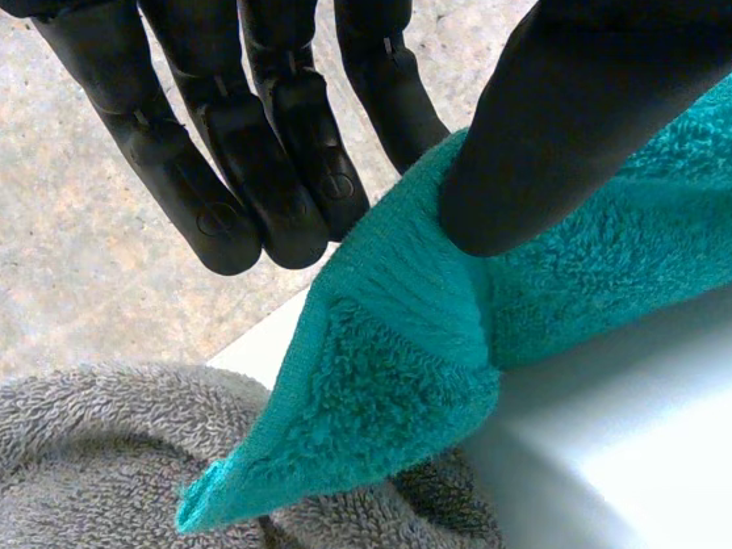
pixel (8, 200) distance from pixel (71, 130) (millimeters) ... 91
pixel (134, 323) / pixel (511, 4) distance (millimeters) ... 553
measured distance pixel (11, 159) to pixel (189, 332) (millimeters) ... 243
